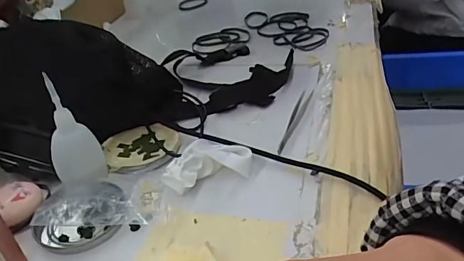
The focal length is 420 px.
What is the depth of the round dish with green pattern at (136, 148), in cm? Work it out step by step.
Opposite edges: (105, 158), (180, 139)
Actual size across the view ~ 8.2 cm
Apparent size = sqrt((180 - 105)**2 + (158 - 139)**2) = 77 px
Depth = focal length * actual size / apparent size = 420 * 8.2 / 77 = 44.7 cm
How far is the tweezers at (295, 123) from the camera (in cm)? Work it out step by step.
Opposite edges: (312, 89), (280, 154)
Actual size across the view ~ 7.9 cm
Apparent size = sqrt((312 - 280)**2 + (154 - 89)**2) = 72 px
Depth = focal length * actual size / apparent size = 420 * 7.9 / 72 = 46.1 cm
